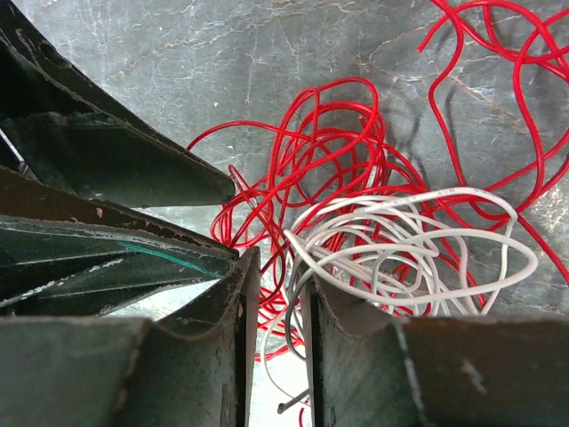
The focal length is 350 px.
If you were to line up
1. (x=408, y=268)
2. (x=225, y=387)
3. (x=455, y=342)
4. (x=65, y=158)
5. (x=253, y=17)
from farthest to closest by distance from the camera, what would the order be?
(x=253, y=17) → (x=408, y=268) → (x=65, y=158) → (x=225, y=387) → (x=455, y=342)

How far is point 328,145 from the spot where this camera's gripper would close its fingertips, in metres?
0.058

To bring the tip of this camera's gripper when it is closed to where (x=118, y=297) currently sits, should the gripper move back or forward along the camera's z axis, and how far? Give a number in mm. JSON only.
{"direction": "back", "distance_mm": 26}

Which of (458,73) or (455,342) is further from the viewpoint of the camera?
(458,73)

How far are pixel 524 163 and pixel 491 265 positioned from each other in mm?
41

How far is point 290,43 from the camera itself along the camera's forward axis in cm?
16.6

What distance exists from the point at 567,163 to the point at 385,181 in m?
0.063

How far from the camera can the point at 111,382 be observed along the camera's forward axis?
0.100 feet

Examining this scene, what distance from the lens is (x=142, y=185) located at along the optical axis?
142 mm

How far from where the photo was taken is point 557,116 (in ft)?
0.389

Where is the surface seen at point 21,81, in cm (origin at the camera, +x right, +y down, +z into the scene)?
(-7.8, -4.0, 10.3)

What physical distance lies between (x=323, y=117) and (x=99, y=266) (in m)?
0.113

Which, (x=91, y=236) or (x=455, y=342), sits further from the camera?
(x=91, y=236)

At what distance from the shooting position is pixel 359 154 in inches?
6.16

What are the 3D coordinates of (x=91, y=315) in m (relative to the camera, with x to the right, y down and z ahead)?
(-0.067, 0.035, 0.120)

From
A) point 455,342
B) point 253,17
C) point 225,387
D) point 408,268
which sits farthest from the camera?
point 253,17

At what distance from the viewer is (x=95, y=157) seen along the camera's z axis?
12.8cm

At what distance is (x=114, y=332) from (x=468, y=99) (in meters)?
0.143

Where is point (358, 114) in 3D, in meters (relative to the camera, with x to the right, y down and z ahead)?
(0.034, -0.045, 0.155)

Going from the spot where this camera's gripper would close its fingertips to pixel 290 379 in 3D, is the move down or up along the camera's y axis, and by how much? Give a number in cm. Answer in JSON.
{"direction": "down", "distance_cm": 8.0}

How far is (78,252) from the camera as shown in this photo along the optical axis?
0.340 ft

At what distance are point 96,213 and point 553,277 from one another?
0.517 ft

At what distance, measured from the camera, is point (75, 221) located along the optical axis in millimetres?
91

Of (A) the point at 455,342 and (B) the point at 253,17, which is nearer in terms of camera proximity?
(A) the point at 455,342

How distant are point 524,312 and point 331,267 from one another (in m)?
0.080

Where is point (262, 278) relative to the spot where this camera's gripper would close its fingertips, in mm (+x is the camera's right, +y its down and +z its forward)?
(-9, 18, 43)

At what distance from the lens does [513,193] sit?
129mm
